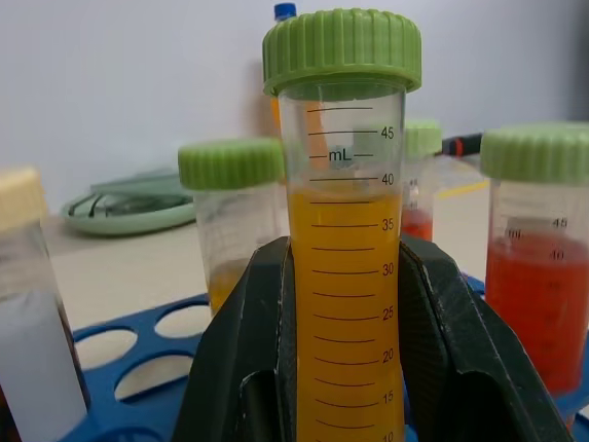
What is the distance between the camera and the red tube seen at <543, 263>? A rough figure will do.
11 centimetres

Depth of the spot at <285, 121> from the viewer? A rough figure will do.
9 centimetres

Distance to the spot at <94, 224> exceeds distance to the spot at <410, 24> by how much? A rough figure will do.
35 centimetres

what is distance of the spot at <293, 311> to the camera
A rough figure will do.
8 centimetres

